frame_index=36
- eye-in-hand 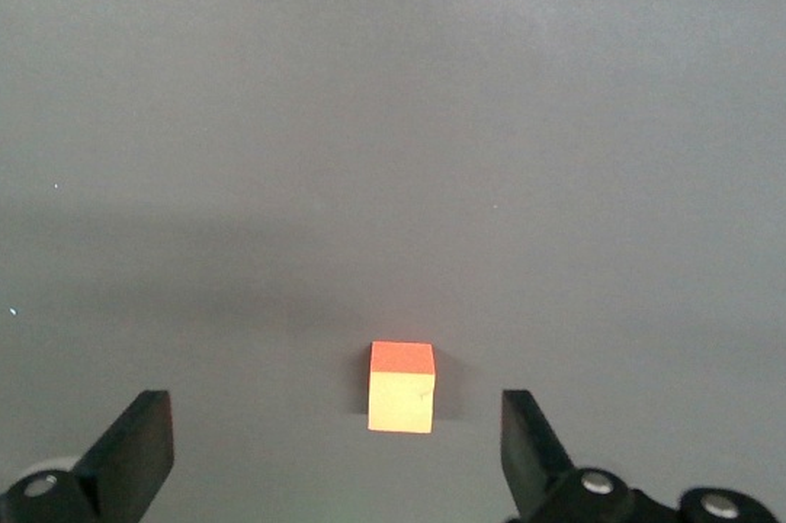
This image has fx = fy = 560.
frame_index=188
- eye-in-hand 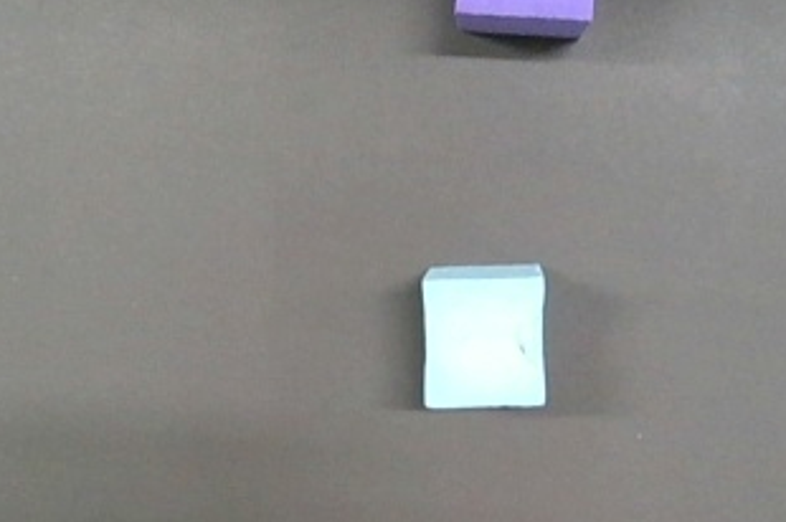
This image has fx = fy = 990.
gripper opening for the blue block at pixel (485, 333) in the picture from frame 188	5.6 centimetres
